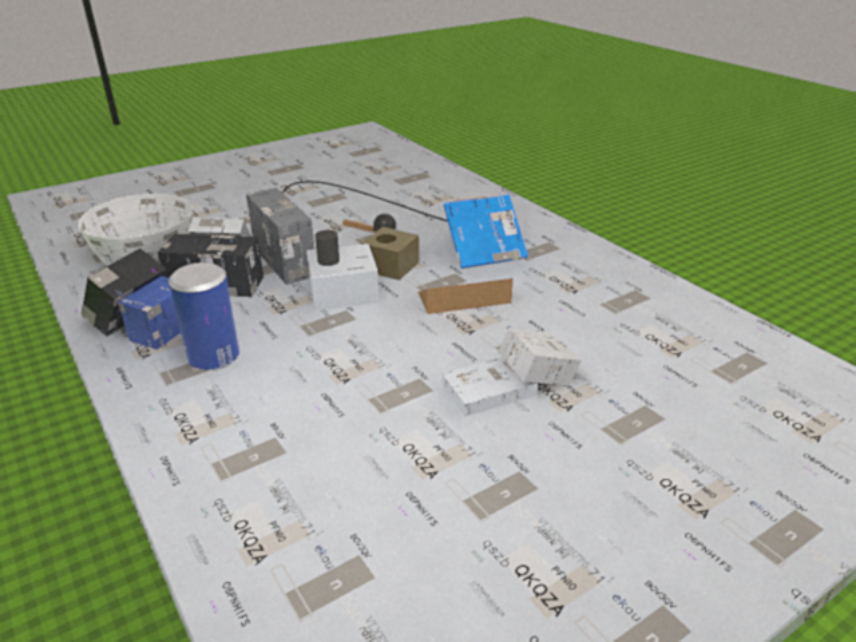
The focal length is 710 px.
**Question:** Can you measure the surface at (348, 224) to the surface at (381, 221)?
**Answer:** 8.4 centimeters.

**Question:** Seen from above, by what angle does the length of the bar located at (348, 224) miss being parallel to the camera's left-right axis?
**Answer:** 29 deg.

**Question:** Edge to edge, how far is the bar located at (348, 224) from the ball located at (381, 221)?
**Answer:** 0.8 centimeters.

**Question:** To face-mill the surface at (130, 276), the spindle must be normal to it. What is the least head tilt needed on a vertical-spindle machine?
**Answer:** 29 deg.

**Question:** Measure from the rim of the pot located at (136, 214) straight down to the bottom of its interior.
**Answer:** 6.7 centimeters.

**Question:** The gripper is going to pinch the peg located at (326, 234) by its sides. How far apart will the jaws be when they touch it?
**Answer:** 3.2 centimeters.

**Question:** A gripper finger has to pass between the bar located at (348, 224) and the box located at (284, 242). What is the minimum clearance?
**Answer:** 11.1 centimeters.

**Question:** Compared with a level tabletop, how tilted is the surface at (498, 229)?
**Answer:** 40 deg.

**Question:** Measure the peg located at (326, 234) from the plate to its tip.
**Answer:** 4.2 centimeters.

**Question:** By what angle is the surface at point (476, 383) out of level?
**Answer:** 0 deg.

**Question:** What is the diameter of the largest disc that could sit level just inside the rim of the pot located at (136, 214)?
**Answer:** 16.6 centimeters.

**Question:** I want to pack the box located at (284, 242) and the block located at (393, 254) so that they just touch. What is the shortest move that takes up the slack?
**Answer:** 7.0 centimeters.

